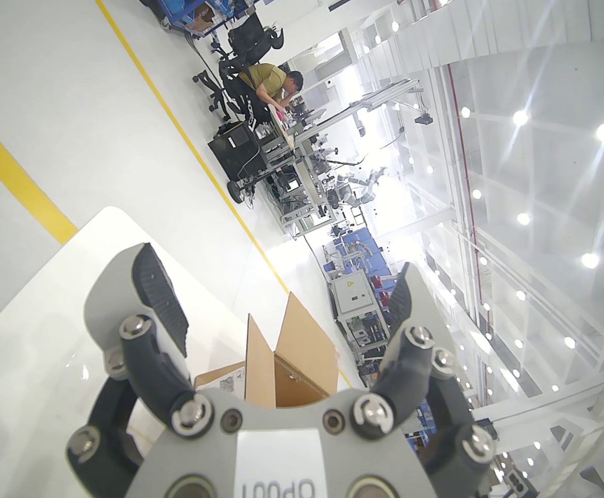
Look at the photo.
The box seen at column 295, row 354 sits 0.44 metres from the camera.
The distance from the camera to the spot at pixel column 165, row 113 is 1.89 metres.
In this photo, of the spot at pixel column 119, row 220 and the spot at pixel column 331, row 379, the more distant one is the spot at pixel column 331, row 379.
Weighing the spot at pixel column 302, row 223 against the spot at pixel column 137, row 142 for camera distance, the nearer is the spot at pixel column 137, row 142.
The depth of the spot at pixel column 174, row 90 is 2.19 metres.
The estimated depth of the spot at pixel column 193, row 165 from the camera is 2.02 metres.
